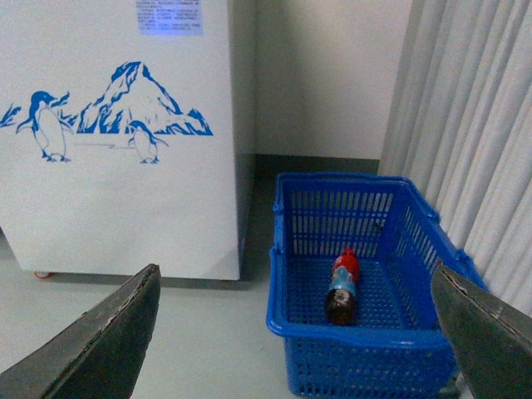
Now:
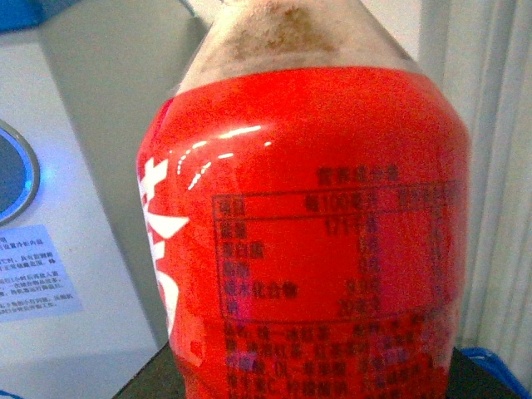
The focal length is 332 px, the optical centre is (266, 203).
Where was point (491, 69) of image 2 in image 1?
out of view
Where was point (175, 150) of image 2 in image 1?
out of view
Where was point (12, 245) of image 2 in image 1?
out of view
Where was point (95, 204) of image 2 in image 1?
out of view
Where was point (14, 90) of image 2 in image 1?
out of view
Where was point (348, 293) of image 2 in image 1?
moved
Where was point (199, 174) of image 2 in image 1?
out of view
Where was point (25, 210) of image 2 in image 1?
out of view
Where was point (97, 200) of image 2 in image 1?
out of view
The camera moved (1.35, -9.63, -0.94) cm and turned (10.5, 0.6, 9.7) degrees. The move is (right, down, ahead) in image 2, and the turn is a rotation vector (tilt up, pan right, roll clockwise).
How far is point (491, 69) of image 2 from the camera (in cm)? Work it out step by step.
Same point in image 1: out of view, so can't triangulate
Depth ≈ 41.6 cm
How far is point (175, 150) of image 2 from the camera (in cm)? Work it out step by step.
Same point in image 1: out of view, so can't triangulate
Depth ≈ 6.2 cm
